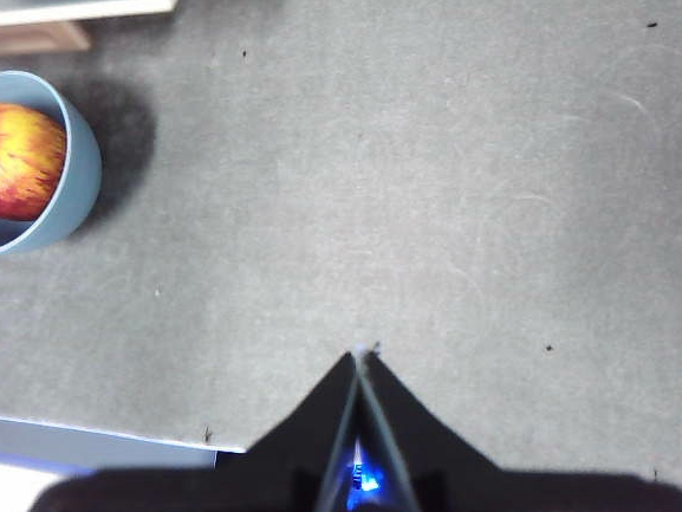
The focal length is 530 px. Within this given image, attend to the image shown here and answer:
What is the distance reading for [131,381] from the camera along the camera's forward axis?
1.162 feet

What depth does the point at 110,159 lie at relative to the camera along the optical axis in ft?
1.27

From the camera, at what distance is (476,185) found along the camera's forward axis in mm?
307

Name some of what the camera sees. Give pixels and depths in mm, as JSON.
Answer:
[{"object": "bowl", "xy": [79, 175], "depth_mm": 336}]

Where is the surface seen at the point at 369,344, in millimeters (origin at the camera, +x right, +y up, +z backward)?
(17, -52, -311)

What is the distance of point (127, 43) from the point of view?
398mm

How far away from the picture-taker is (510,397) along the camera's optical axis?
28.4 centimetres

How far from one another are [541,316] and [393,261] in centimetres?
8.8

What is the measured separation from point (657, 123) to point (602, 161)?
34 mm

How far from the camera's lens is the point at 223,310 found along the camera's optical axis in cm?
34.2

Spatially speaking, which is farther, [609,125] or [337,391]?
[609,125]

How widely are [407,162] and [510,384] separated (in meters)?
0.14

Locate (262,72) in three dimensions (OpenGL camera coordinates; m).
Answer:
(-0.052, 0.122, -0.360)

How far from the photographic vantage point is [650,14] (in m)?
0.29

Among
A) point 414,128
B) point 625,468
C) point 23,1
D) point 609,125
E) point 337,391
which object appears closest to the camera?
point 337,391

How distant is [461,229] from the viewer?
0.31 metres

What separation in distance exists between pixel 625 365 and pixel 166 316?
0.902ft

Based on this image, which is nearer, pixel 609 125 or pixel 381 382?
pixel 381 382
